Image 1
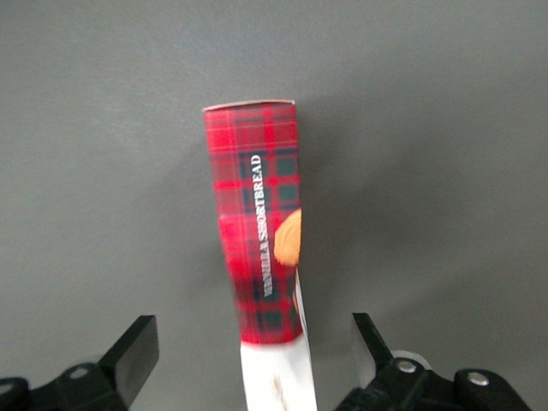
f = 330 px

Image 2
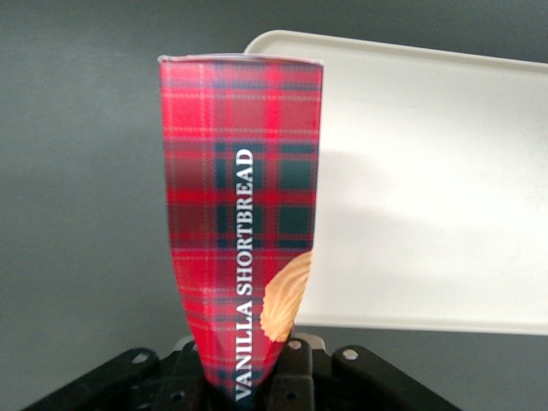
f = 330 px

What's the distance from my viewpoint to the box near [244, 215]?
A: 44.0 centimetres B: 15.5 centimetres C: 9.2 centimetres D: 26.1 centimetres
C
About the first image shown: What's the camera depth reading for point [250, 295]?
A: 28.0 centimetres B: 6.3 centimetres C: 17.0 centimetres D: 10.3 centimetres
C
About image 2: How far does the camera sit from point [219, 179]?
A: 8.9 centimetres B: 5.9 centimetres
A
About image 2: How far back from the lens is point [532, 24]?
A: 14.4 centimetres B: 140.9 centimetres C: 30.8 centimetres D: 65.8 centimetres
C
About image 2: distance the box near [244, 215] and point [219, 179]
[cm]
1.2 centimetres
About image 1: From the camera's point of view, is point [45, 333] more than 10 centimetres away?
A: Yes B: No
A
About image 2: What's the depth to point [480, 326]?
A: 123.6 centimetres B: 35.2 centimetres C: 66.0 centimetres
B
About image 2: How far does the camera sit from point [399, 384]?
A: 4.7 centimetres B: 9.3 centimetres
B
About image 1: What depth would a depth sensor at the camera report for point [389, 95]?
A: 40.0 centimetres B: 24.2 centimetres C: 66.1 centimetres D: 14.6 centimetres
B
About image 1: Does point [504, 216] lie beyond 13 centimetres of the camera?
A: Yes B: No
A
